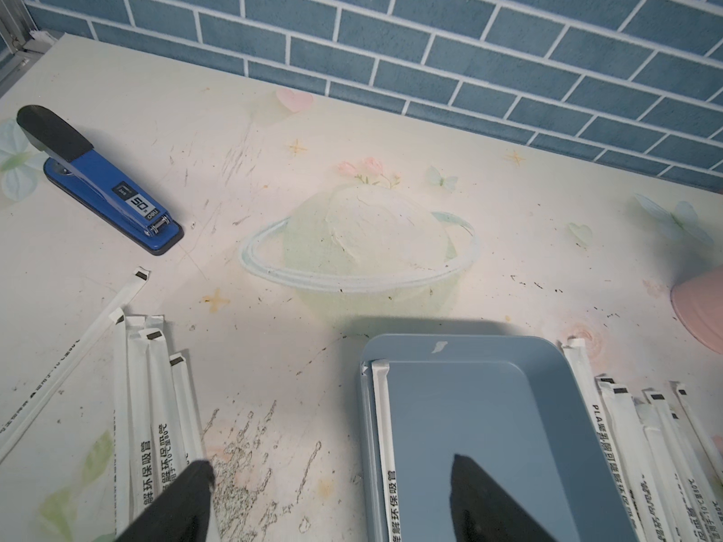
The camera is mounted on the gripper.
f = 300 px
* **lens-to-straw seen at [383, 423] distance (centimetres):** 23.8
* **the counter seen at [281, 154] depth (from camera) (centimetres):** 37.3
* **distance from the straw seen at [383, 423] to the storage box seen at [446, 339] (centimetres):** 8.3
* **camera range to the storage box seen at [446, 339] (centimetres):** 26.2
